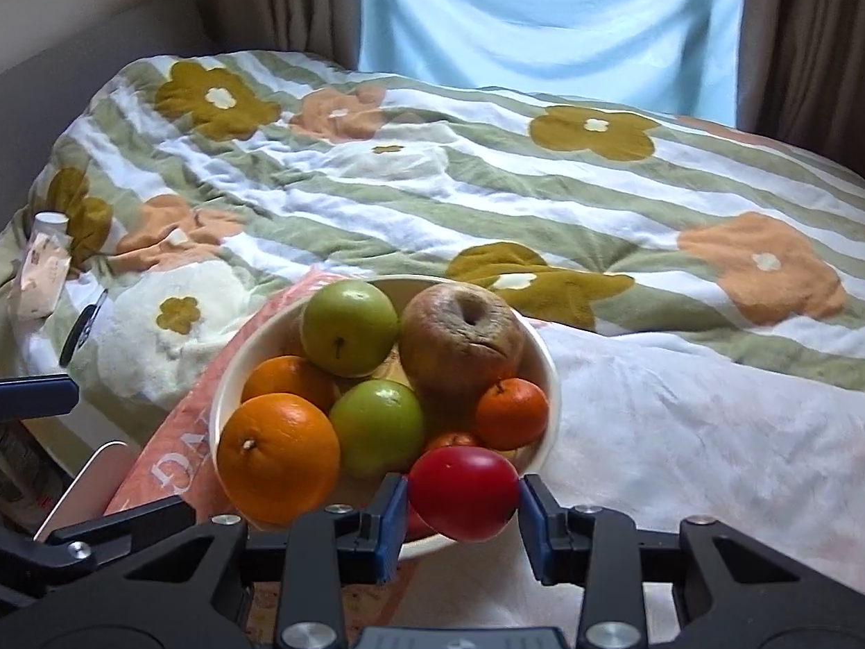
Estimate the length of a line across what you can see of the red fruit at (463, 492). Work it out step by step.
Actual size ≈ 2.6 cm
Edges: (463, 445), (463, 541)
Size in the image = 541 - 445 = 96 px
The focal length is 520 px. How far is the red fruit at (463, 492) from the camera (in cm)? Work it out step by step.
Depth = focal length × actual size / size in the image = 520 × 2.6 / 96 = 14.1 cm
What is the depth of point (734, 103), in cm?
122.3
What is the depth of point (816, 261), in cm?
68.9
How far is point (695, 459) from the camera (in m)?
0.283
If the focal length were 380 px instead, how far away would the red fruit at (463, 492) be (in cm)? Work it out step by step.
Depth = focal length × actual size / size in the image = 380 × 2.6 / 96 = 10.3 cm
